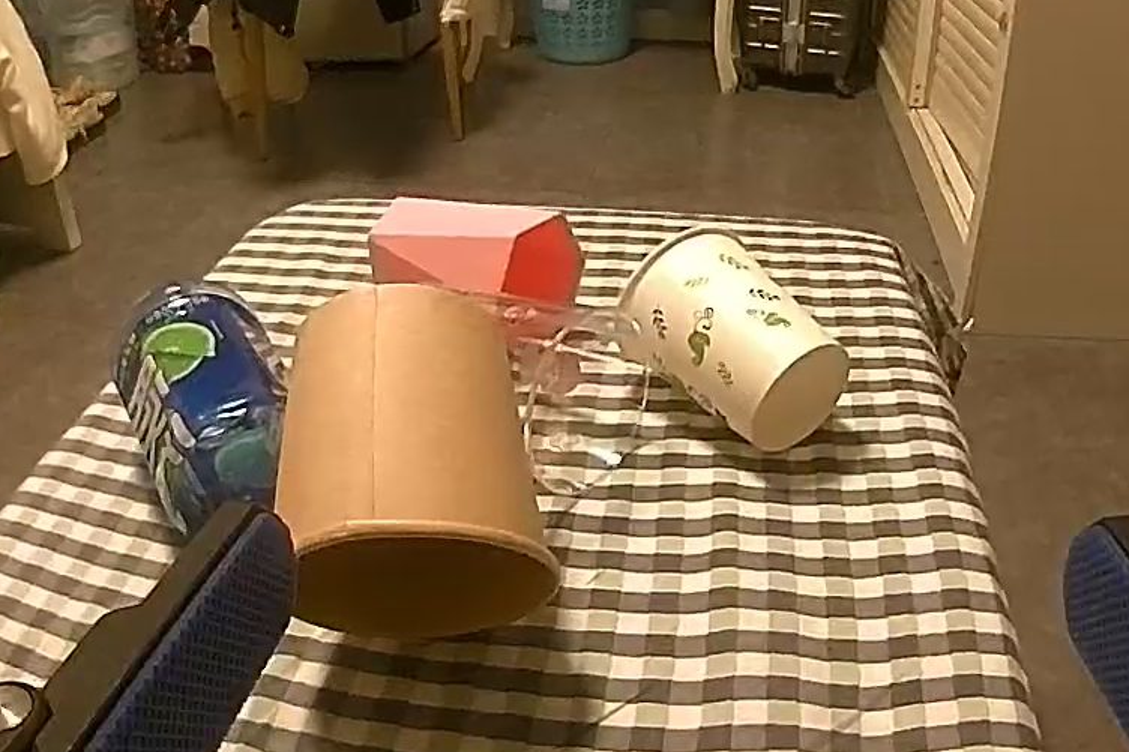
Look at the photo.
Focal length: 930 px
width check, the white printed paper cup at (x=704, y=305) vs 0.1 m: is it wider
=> No.
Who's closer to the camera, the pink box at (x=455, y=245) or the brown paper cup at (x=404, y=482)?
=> The brown paper cup, it seems.
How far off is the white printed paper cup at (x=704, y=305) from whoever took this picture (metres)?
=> Maybe 0.372 m.
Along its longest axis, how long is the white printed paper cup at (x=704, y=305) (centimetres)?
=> That's around 10.0 cm.
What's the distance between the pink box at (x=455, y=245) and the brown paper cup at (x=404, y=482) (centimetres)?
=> About 20.5 cm, straight-line.
